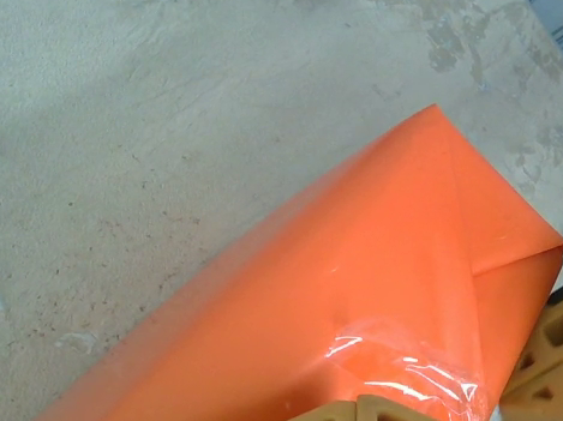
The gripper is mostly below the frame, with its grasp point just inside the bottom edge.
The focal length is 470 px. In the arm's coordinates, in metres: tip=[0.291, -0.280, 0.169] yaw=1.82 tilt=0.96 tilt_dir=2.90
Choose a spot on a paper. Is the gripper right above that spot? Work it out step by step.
Paper: at (333, 310)
Where the gripper would land: (169, 417)
Offset right in the image ≈ -0.005 m (measured in the arm's xy plane; from this camera angle, the point appears right of the landing spot)
Offset up in the image ≈ 0.022 m
Image right, in the arm's axes = (cos(yaw), sin(yaw)) = (cos(1.82), sin(1.82)) = (-0.247, 0.969)
Image up, in the arm's axes = (-sin(yaw), cos(yaw)) = (-0.969, -0.247)
Move = offset right * image right + offset up * image up = -0.005 * (-0.247, 0.969) + 0.022 * (-0.969, -0.247) = (-0.020, -0.010) m
New position = tip + move = (0.291, -0.280) + (-0.020, -0.010) = (0.271, -0.290) m
Length of the move = sqrt((-0.020)^2 + (-0.010)^2) = 0.022 m
Lined up (within 0.02 m)? 0.022 >= 0.02, so no
